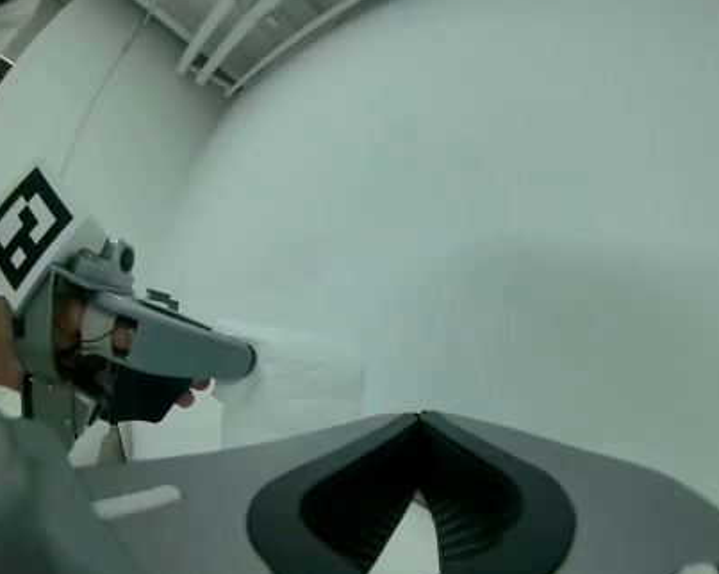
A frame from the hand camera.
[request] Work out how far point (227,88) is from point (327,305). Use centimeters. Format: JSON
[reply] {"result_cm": 229.6}
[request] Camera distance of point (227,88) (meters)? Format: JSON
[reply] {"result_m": 1.771}
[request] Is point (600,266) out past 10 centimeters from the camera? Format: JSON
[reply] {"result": true}
